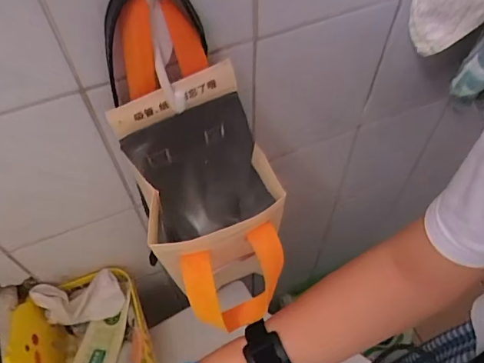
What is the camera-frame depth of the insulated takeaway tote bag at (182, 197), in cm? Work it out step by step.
Edge pixels: (154, 90), (252, 322)
Real span parallel to the image plane ~ 26.3 cm
Span in the image = sqrt((252 - 154)**2 + (322 - 90)**2) = 252 px
Focal length ~ 440 px
Depth = focal length * real span / span in the image = 440 * 26.3 / 252 = 45.9 cm
